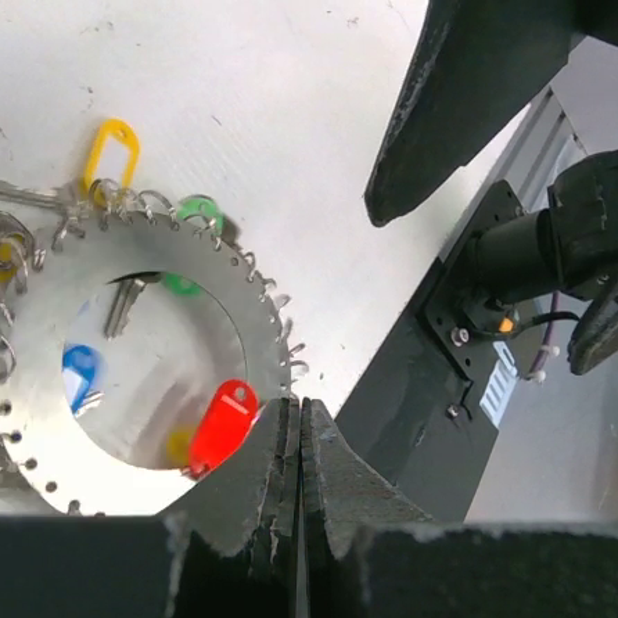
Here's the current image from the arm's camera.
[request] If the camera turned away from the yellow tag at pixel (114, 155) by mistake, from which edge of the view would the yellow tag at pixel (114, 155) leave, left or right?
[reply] Left.
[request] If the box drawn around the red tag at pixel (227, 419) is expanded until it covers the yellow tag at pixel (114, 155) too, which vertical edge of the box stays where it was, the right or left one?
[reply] Right.
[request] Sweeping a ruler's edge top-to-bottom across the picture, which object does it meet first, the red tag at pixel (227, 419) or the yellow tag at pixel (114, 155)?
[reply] The yellow tag.
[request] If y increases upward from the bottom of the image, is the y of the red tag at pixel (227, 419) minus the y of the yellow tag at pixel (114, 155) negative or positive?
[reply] Negative.
